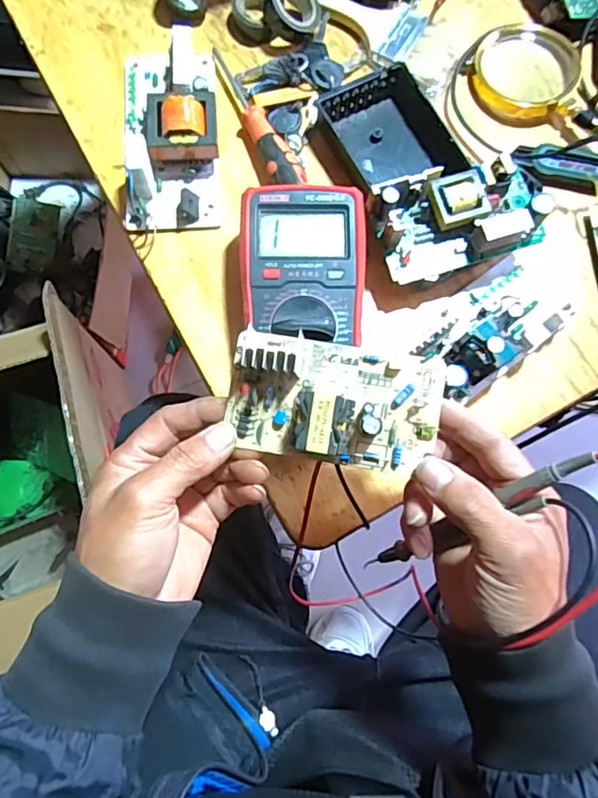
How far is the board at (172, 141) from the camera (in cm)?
44.0
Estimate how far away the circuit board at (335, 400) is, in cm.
31.1
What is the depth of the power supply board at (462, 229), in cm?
41.1
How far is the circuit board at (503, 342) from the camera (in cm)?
40.9
